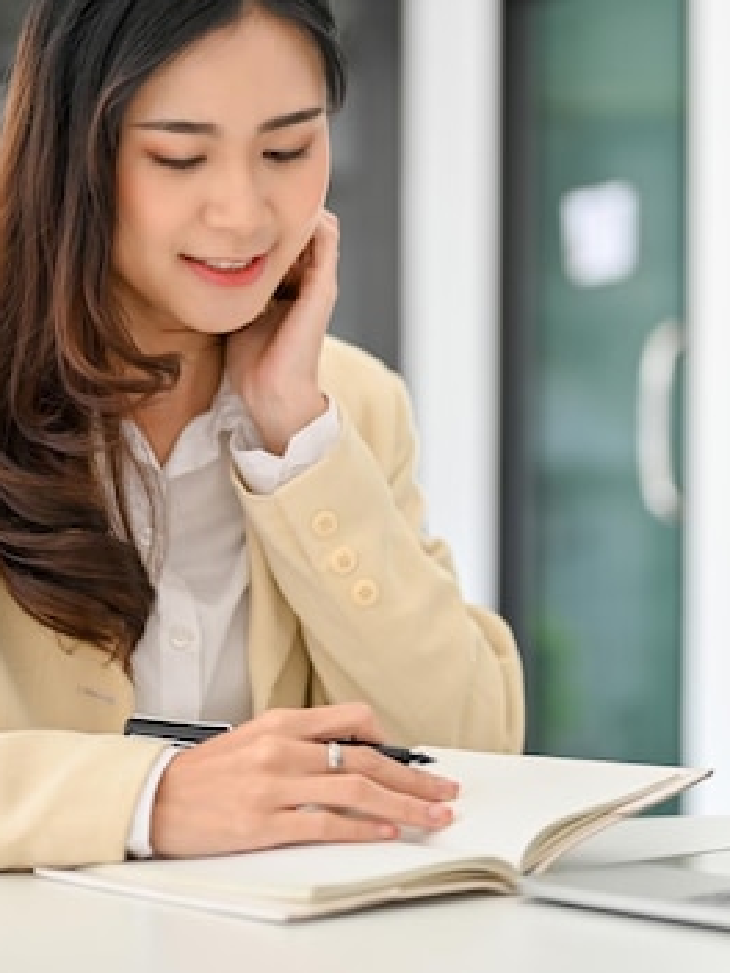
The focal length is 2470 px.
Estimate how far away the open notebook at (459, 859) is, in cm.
131.2
